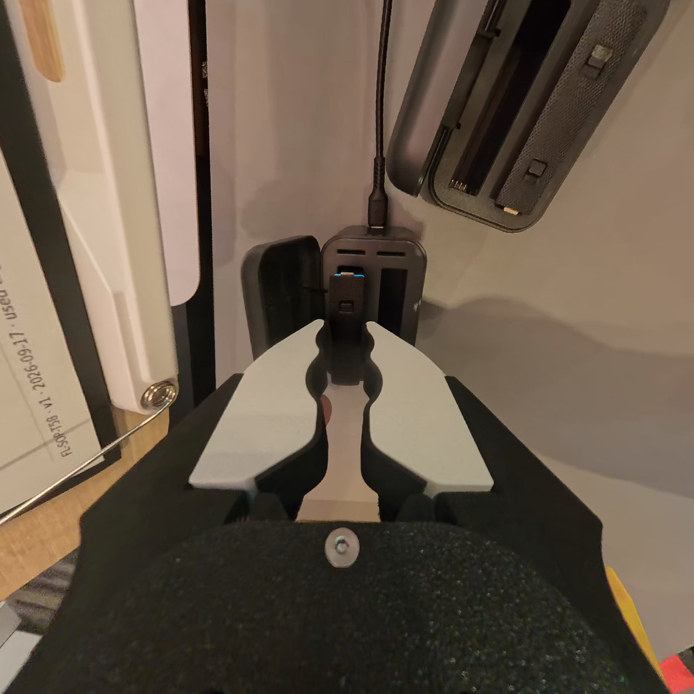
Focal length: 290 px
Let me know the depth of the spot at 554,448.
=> approximately 231 millimetres
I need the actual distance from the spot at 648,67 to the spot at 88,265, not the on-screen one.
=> approximately 230 millimetres
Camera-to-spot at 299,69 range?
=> approximately 140 millimetres
